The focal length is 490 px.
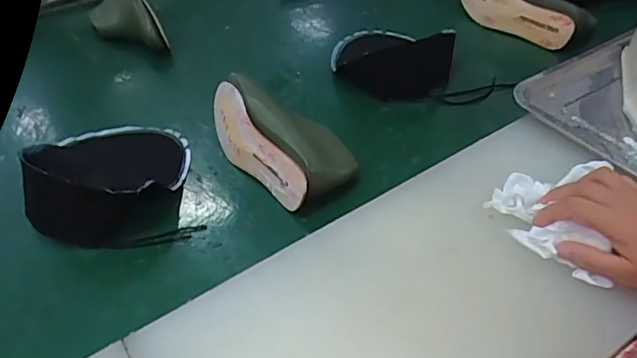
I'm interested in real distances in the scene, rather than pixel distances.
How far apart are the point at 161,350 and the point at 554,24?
0.745m

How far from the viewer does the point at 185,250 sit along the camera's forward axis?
55.6cm

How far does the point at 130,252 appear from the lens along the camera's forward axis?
56.1cm

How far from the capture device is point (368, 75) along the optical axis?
74.9 cm

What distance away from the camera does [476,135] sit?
0.704 metres

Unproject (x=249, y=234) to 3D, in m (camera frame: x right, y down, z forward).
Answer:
(-0.081, 0.065, 0.572)

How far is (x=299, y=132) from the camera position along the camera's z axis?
0.608 metres

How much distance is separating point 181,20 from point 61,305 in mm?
648

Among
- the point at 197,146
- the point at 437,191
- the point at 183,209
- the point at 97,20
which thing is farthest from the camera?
the point at 97,20

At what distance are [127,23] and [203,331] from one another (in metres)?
0.663

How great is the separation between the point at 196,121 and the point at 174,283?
27.9cm

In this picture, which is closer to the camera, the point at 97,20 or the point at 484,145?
the point at 484,145

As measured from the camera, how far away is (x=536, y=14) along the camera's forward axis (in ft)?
2.634

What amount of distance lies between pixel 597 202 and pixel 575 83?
275 mm

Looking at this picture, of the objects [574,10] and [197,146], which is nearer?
[197,146]

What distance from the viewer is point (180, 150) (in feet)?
2.225

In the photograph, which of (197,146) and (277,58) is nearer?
(197,146)

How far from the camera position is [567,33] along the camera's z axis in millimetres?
781

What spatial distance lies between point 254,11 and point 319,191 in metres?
0.514

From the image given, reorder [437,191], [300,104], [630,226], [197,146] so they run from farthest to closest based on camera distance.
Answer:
1. [300,104]
2. [197,146]
3. [437,191]
4. [630,226]

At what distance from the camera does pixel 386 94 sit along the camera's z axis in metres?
0.766

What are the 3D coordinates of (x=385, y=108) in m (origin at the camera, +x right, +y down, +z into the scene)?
(0.099, -0.105, 0.726)

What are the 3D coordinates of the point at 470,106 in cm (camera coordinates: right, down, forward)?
(22.4, -10.7, 71.9)
